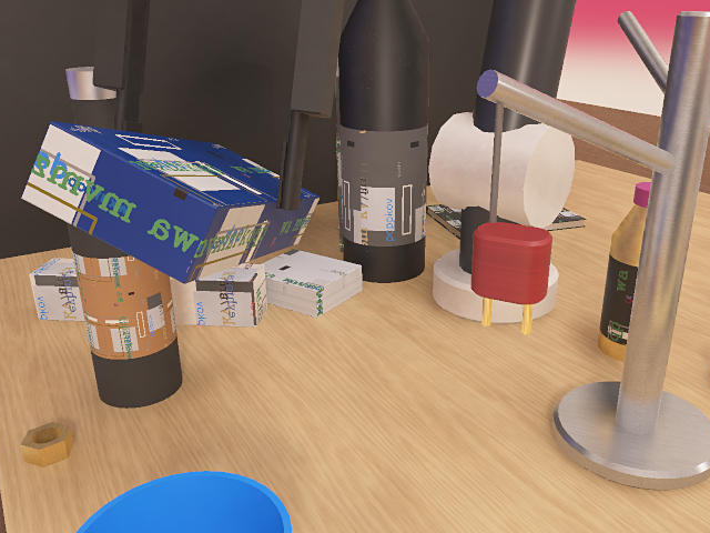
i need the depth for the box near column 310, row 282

63 cm

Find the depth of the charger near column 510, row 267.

28 cm

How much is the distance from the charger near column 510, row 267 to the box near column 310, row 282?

36 cm

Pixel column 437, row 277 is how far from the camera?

63 cm

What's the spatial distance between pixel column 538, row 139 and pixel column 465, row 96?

62 cm

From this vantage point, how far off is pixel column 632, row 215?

51 cm

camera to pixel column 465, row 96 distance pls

113 cm

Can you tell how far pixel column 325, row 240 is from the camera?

81 cm

